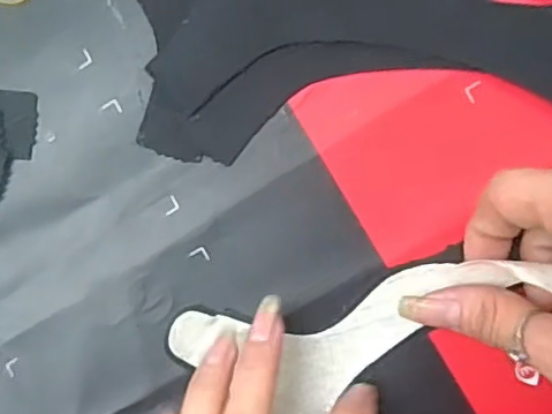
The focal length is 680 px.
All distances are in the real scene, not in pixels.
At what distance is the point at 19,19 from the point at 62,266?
0.347 feet

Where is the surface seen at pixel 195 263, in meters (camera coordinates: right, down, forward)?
(-0.034, 0.024, 0.279)

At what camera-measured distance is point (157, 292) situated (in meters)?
0.278

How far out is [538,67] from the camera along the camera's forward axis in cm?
28.0

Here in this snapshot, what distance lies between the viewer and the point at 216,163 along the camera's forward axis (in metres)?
0.280

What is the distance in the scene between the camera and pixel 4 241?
0.279 meters

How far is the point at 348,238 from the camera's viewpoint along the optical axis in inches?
11.02

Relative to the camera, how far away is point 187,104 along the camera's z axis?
0.278 meters

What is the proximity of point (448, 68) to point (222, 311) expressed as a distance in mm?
129

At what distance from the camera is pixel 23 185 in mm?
278

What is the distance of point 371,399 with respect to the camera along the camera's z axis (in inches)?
10.15

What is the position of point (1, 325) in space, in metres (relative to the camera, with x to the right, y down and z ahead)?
(-0.119, 0.051, 0.278)

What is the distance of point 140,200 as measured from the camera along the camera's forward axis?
28.0cm

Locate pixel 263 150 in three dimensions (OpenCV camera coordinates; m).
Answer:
(-0.006, -0.022, 0.280)

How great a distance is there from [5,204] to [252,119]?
0.111 metres

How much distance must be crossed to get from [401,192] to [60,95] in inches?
5.68

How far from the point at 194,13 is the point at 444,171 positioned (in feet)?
0.383

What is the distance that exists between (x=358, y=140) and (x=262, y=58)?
50mm
